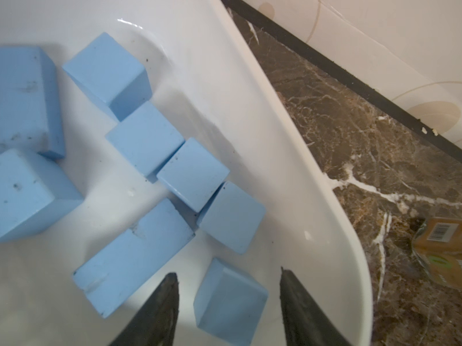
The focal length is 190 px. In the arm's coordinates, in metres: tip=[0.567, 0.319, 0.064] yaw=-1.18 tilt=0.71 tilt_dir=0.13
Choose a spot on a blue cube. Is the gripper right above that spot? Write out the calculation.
Blue cube: pixel (228, 302)
Spot straight below the gripper: (218, 265)
Offset right in the image ≈ 0.002 m
Offset up in the image ≈ -0.012 m
Image right, in the arm's axes = (cos(yaw), sin(yaw)) = (cos(-1.18), sin(-1.18)) = (0.381, -0.925)
Image up, in the arm's axes = (-sin(yaw), cos(yaw)) = (0.925, 0.381)
Move = offset right × image right + offset up × image up = 0.002 × (0.381, -0.925) + (-0.012) × (0.925, 0.381) = (-0.010, -0.006) m
New position = tip + move = (0.567, 0.319) + (-0.010, -0.006) = (0.557, 0.313) m
Distance to move = √((-0.010)² + (-0.006)²) = 0.012 m
Lined up (within 0.02 m)? 0.012 < 0.02, so yes
